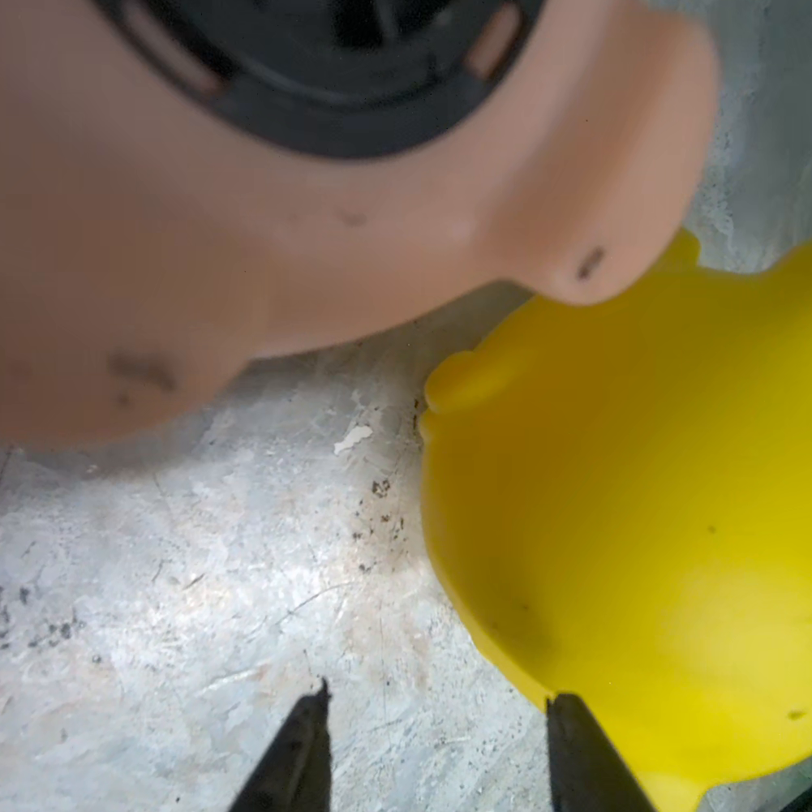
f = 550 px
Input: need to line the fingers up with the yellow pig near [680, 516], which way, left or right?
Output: right
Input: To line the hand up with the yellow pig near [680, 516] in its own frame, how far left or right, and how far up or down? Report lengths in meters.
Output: right 0.042, up 0.029
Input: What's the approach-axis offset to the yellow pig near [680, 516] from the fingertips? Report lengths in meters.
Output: 0.014
